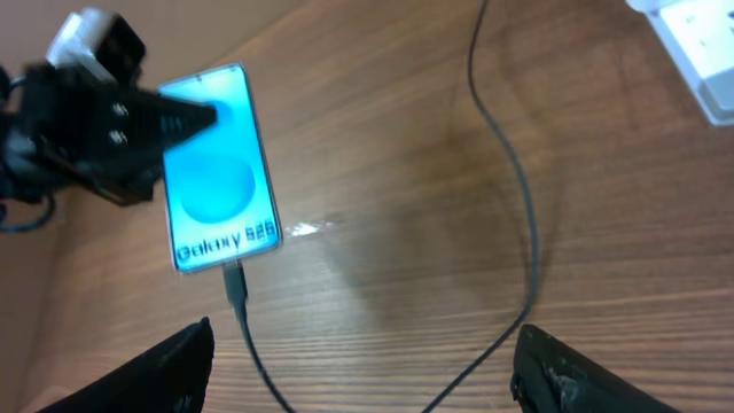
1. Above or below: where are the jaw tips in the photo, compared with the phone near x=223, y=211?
below
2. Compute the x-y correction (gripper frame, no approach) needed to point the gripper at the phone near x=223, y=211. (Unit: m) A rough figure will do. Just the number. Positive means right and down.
-0.09, 0.03
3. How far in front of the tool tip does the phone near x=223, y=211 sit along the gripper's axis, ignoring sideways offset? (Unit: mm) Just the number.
142
